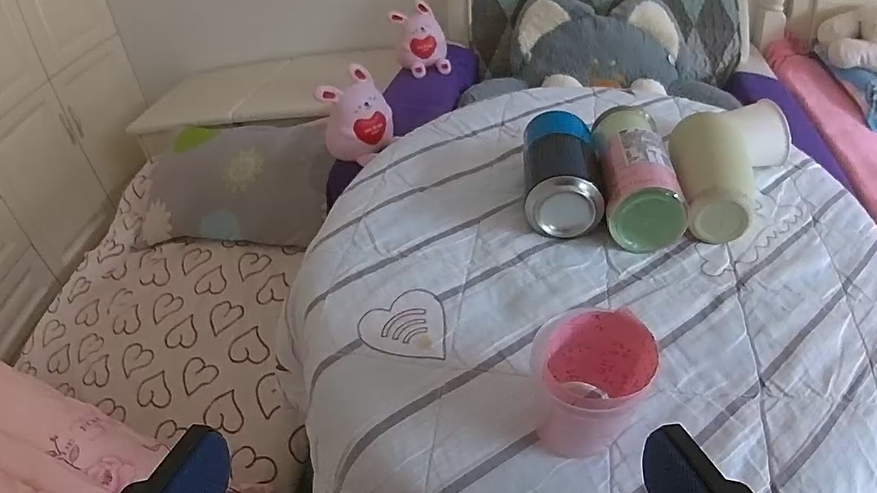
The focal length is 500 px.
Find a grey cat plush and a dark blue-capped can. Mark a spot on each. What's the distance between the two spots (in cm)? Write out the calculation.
Grey cat plush: at (599, 48), depth ≈ 92.7 cm
Dark blue-capped can: at (557, 172), depth ≈ 37.1 cm
Gap in the image plane ≈ 48.2 cm
Depth gap = 92.7 - 37.1 = 55.6 cm
Total distance = √(gap in the image plane² + depth gap²) = √(48.2² + 55.6²) = 73.6 cm
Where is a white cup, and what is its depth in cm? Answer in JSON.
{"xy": [766, 131], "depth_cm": 39.8}
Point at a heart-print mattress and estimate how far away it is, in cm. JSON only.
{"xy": [160, 320], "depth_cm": 100.7}
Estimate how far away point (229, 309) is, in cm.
100.3
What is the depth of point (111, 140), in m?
1.638
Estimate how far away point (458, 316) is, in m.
0.358
